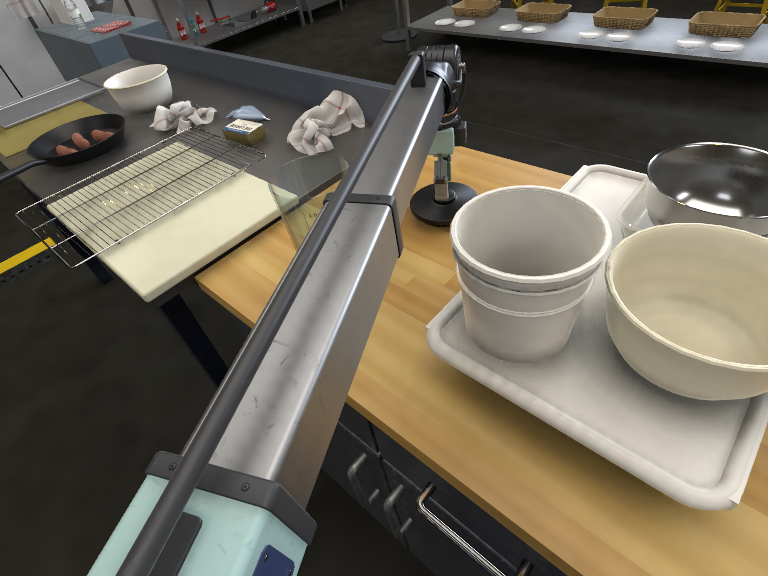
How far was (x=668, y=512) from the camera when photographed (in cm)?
49.1

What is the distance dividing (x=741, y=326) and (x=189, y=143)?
4.321 feet

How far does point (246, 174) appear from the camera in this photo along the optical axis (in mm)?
1110

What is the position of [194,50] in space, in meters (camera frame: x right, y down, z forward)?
(-0.739, -0.926, 1.714)

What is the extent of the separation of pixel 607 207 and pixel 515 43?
4194mm

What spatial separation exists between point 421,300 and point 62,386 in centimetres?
191.7

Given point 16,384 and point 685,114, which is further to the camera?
point 685,114

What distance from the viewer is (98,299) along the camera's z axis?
2317 mm

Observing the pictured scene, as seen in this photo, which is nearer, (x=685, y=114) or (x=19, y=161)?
(x=19, y=161)

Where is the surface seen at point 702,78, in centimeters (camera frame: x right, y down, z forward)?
(230.9, -151.9, 318.7)

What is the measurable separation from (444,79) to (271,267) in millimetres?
477

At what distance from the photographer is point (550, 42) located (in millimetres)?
3526

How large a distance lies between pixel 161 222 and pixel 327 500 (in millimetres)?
998

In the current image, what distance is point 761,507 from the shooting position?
1.583 ft

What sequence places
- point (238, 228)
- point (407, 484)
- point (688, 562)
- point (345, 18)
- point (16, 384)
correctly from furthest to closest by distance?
point (345, 18)
point (16, 384)
point (238, 228)
point (407, 484)
point (688, 562)

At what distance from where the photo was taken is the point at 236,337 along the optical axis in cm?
199.4

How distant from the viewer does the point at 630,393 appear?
51.6 cm

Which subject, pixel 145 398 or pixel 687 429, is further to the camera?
pixel 145 398

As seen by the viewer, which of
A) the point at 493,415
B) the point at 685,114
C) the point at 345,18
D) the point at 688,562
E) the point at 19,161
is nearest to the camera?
the point at 688,562

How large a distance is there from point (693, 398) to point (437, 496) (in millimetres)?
387

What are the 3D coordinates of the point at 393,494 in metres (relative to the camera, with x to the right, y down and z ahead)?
(0.017, 0.370, 0.788)

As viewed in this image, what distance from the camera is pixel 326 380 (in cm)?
34.4

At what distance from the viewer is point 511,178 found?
1000 mm
